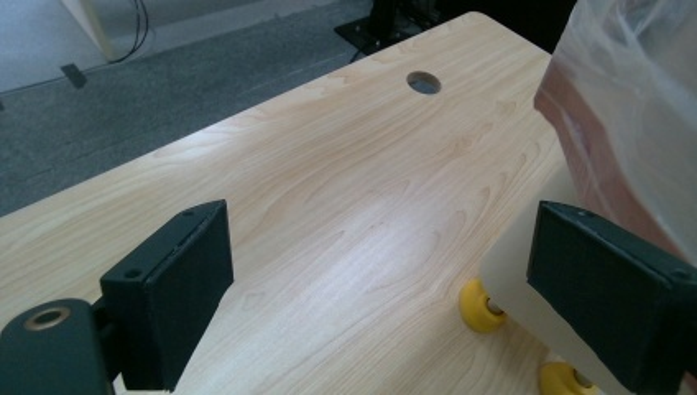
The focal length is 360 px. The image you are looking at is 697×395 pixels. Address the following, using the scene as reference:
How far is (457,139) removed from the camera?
43.6 cm

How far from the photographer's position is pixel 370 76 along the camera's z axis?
483 mm

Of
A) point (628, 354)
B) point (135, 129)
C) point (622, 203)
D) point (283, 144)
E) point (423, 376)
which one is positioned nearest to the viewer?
point (628, 354)

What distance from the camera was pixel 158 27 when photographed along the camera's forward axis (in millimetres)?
1570

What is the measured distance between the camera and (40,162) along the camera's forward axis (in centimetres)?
109.5

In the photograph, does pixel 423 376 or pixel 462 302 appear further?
pixel 462 302

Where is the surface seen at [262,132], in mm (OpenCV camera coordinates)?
(-96, -73, 398)

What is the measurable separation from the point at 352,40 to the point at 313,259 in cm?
159.5

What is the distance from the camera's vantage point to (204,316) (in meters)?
0.082

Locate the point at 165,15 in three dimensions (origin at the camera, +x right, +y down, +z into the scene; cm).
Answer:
(-84.2, -83.5, 162.4)

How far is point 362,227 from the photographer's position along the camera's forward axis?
346mm

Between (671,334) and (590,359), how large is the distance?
0.178 m

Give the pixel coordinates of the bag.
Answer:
(633, 91)

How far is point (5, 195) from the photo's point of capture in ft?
3.337

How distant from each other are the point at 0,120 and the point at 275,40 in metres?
1.042

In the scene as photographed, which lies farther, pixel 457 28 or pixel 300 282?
pixel 457 28

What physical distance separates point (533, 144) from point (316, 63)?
1.292 metres

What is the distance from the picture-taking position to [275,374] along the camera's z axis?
26.4 cm
